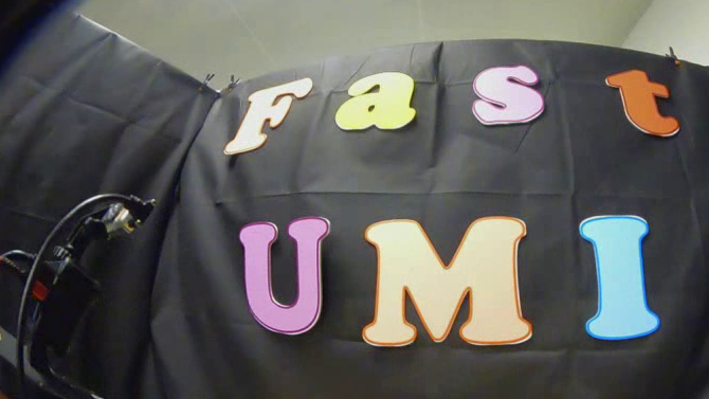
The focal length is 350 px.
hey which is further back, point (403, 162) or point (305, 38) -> point (305, 38)
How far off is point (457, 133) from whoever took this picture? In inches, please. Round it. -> 34
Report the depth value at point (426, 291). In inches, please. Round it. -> 28
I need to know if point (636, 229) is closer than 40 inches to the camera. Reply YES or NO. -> YES
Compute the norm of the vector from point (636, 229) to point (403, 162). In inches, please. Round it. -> 24
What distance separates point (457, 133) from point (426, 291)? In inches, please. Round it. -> 18
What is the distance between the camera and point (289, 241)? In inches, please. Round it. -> 34
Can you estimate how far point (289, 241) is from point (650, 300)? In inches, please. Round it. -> 35
